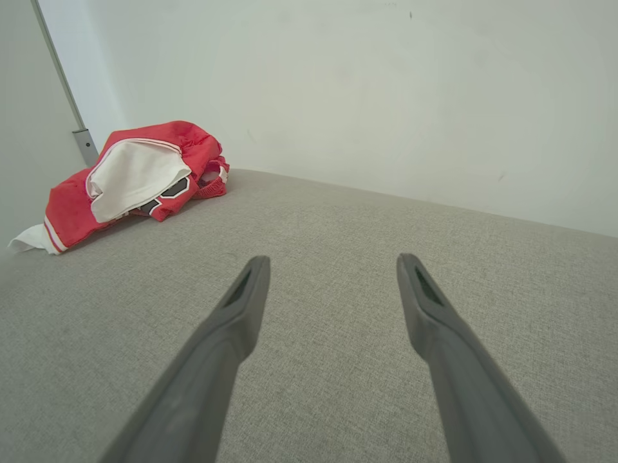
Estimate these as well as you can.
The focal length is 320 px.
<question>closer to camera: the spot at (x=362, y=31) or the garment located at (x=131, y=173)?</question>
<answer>That would be the garment located at (x=131, y=173).</answer>
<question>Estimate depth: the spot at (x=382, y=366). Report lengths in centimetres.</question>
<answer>Close to 20.1 cm.</answer>
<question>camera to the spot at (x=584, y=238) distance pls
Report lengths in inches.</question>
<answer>Looks like 12.2 in.</answer>
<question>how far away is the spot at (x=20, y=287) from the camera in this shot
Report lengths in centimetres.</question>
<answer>36.1 cm, roughly.</answer>
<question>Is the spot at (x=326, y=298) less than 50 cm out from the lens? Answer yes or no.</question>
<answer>Yes.</answer>
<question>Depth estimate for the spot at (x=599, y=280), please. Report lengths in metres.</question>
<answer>I'd estimate 0.244 m.</answer>
